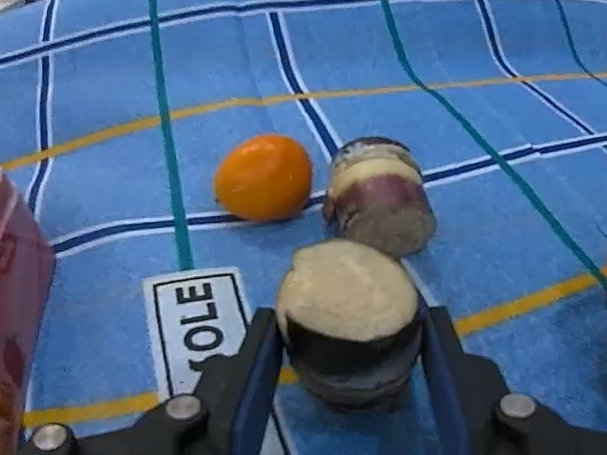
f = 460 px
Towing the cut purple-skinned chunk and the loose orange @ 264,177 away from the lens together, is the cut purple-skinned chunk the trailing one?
yes
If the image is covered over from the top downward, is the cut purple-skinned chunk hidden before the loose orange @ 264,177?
no
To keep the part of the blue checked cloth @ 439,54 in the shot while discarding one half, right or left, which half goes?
left
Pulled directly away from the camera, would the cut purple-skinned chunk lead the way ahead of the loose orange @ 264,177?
no
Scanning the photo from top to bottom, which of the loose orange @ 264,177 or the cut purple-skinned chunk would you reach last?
the cut purple-skinned chunk
